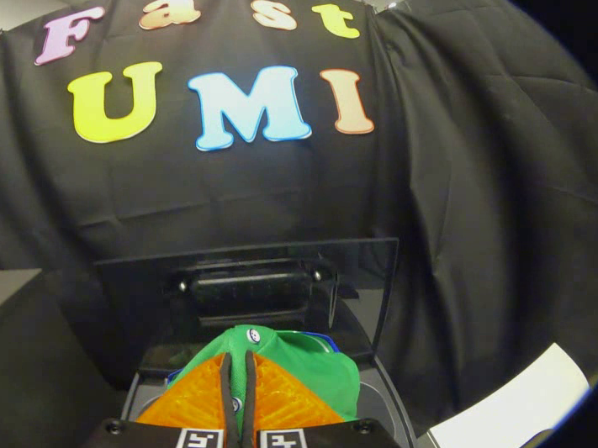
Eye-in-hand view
- pixel (x=18, y=334) compared to pixel (x=426, y=290), nearer: Pixel (x=18, y=334)
- pixel (x=407, y=142) compared to pixel (x=214, y=280), nearer: Pixel (x=214, y=280)
- pixel (x=73, y=268) compared to pixel (x=276, y=252), nearer: Pixel (x=276, y=252)
- straight-line distance pixel (x=426, y=290) to pixel (x=18, y=334): 1059 mm
- pixel (x=82, y=394) range from camera: 208 mm
- measured distance pixel (x=214, y=280) to pixel (x=73, y=268): 706 mm
